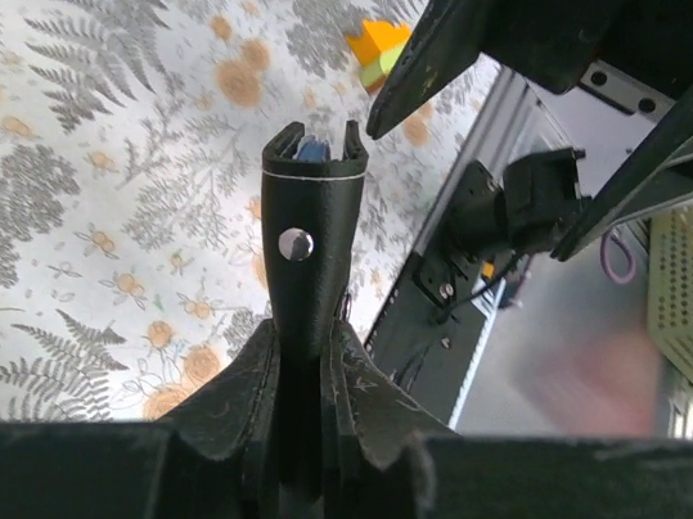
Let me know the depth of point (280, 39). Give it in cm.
53.9 centimeters.
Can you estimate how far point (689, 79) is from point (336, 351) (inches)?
7.0 inches.
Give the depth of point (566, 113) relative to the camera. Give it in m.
0.828 meters.
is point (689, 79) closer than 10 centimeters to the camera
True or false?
False.
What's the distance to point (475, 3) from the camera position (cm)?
18.5 centimeters.
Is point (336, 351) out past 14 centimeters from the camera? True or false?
False.
